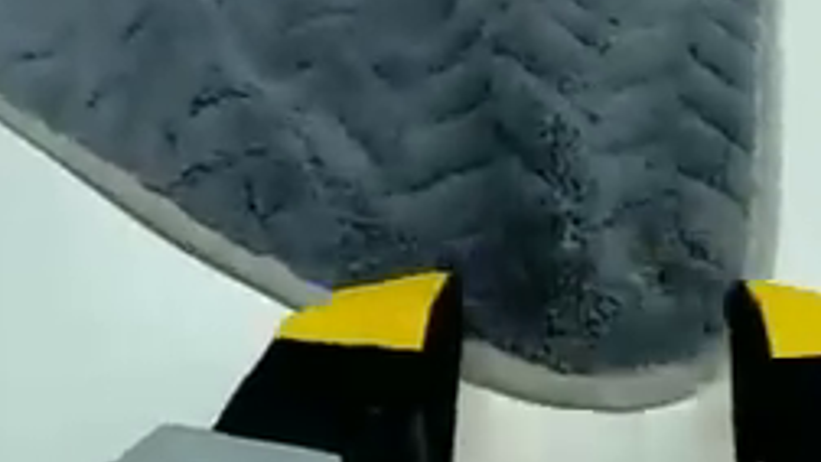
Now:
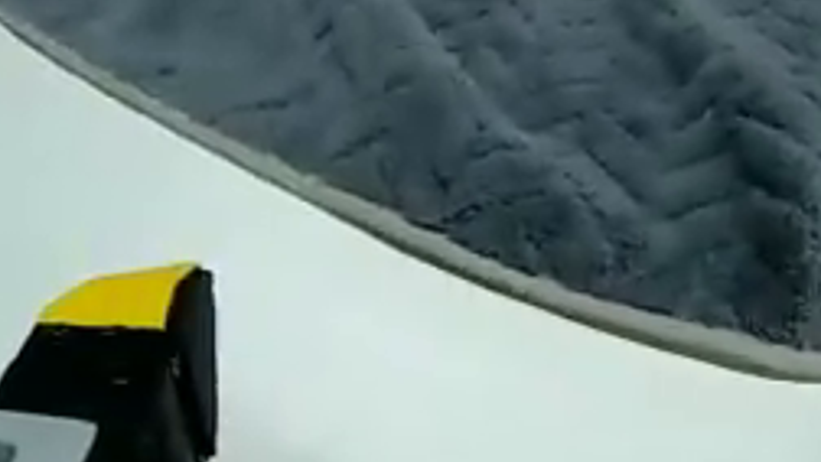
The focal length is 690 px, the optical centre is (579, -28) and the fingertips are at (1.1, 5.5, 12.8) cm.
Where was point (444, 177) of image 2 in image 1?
[172, 131]
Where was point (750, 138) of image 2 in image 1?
[506, 87]
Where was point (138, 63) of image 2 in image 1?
out of view
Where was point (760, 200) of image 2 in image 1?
[515, 171]
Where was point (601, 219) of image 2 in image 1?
[332, 189]
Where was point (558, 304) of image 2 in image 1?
[285, 292]
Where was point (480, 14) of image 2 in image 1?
out of view
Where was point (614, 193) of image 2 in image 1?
[351, 156]
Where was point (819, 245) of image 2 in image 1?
[583, 234]
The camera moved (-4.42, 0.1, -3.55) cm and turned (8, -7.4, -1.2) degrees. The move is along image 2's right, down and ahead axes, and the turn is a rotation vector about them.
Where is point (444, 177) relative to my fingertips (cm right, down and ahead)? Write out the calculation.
Match in image 1: (172, 131)
Lens distortion: too large to triangulate
Depth ≈ 18.6 cm
Right of the camera ≈ -3.8 cm
Down from the camera ≈ 5.8 cm
From the fingertips = (right, down, depth) - fingertips = (-3.8, 5.8, 18.6) - (1.1, 5.5, 12.8) = (-4.9, 0.3, 5.8) cm
Is that point where the fingertips would close? no
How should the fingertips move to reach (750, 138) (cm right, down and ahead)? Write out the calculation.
Match in image 1: (506, 87)
Lens distortion: small
Corrected for the turn = (506, 87) rotated by (-8, 7.4, 1.2) degrees = (591, 188)
Parallax in x = 591 - 750 = -159 px
Pixels from centre = 591 - 579 = 12 px
Depth = (focal length · move right - pixels from centre · move ahead) / parallax = (690 · (-4.42) - 12 · (-3.55)) / (-159) = (-3049.8 - (-42.6)) / (-159) = -3007.2 / (-159) = 18.9 cm
Right of the camera ≈ 4.9 cm
Down from the camera ≈ 4.7 cm
From the fingertips = (right, down, depth) - fingertips = (4.9, 4.7, 18.9) - (1.1, 5.5, 12.8) = (3.8, -0.8, 6.1) cm
Is that point where the fingertips would close? no
